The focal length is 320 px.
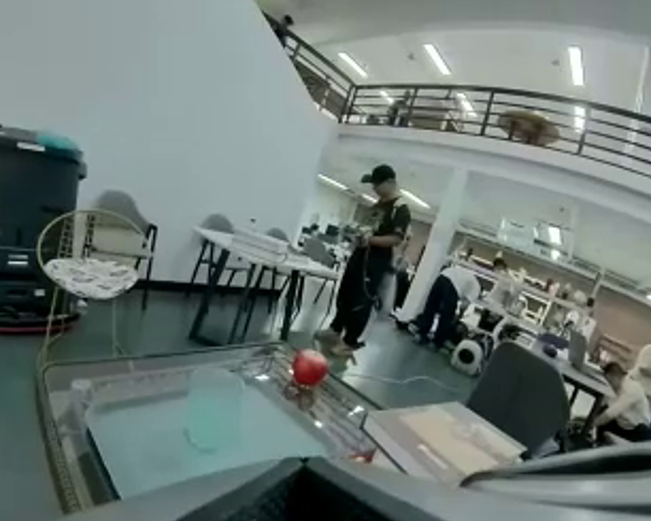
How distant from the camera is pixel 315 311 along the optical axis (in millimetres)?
3750

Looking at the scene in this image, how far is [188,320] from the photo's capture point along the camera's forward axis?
7.322ft

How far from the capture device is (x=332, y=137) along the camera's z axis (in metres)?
5.781

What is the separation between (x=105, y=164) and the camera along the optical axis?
2.023 metres

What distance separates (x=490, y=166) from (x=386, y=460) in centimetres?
456.4

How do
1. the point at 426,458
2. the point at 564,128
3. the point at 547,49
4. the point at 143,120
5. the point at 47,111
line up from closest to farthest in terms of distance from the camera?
the point at 426,458 → the point at 47,111 → the point at 143,120 → the point at 564,128 → the point at 547,49

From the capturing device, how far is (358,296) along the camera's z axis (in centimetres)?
270.0

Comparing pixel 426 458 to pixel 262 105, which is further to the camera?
pixel 262 105

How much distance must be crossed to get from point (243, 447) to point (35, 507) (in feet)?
2.918

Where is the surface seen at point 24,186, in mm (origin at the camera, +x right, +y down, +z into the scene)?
(-1413, -409, 1160)

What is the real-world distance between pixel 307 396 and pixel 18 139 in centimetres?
168.5

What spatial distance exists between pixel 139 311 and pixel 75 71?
1.766m

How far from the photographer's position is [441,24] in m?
5.114

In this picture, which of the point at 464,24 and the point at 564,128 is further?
the point at 464,24

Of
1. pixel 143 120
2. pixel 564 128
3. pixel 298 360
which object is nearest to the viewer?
pixel 298 360

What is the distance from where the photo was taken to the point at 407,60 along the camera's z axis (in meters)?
6.809

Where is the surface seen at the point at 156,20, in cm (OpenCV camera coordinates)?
(-119.8, -185.0, 196.6)

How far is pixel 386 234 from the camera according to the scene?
256.1cm

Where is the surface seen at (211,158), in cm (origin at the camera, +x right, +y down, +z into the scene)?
(-97.4, -91.3, 267.7)

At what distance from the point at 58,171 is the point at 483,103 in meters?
5.445

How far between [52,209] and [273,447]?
164.7 centimetres

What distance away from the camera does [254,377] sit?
1.972 ft
